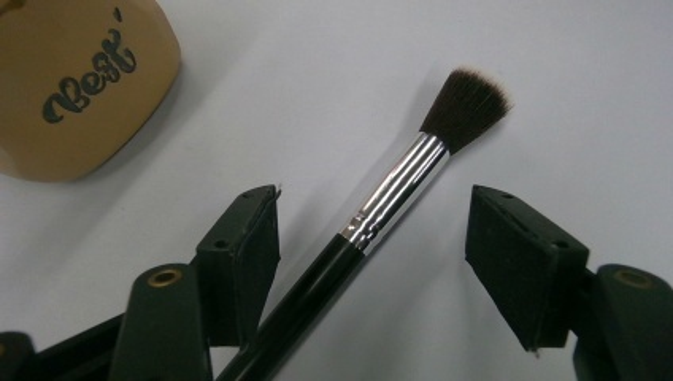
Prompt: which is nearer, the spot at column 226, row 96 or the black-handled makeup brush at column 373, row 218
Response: The black-handled makeup brush at column 373, row 218, by the look of it.

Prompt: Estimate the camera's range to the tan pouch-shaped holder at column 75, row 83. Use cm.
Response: 10.1 centimetres from the camera.

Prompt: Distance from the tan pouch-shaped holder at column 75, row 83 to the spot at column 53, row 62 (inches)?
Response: 0.3 inches

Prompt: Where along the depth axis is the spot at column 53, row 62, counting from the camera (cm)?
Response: Somewhere near 9.4 centimetres.

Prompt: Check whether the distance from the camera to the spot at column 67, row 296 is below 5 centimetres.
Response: nope

